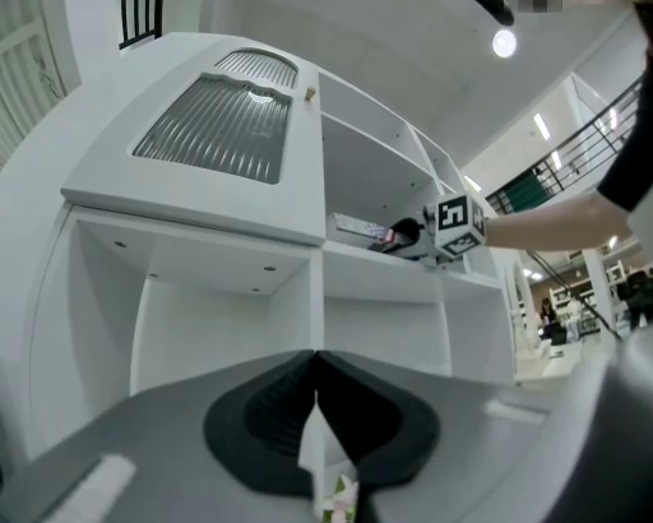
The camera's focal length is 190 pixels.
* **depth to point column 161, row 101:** 168 millimeters
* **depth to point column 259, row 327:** 387 millimeters
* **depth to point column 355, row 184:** 552 millimeters
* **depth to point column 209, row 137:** 195 millimeters
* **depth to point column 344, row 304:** 520 millimeters
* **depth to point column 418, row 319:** 644 millimeters
